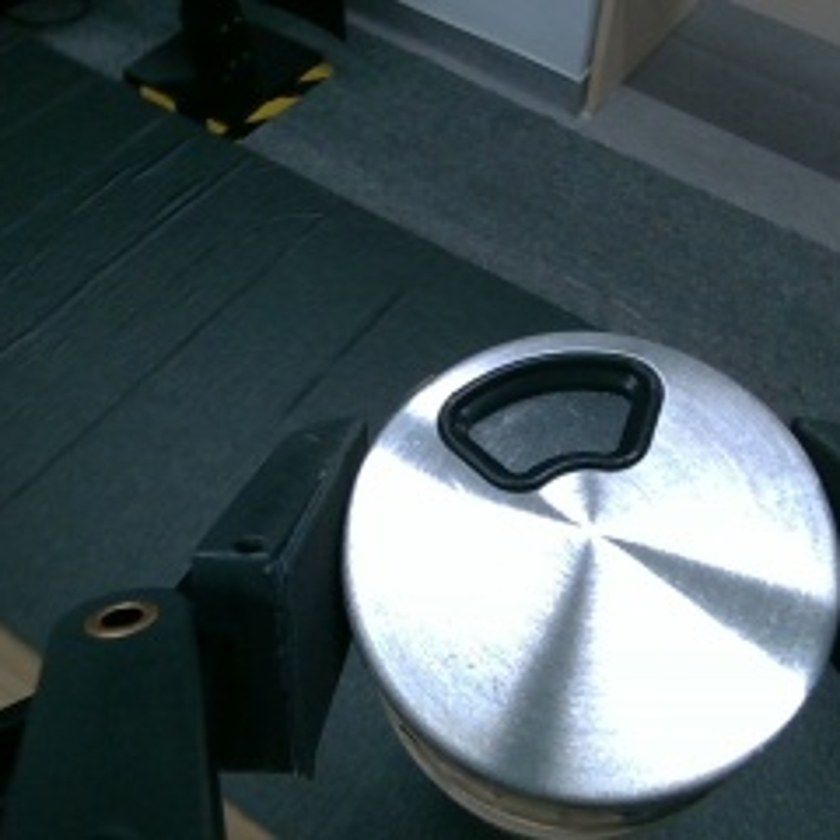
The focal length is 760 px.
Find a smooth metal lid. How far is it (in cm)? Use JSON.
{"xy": [596, 607], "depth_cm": 8.0}
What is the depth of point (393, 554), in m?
0.08
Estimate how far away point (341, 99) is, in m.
1.84
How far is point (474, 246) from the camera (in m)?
1.62
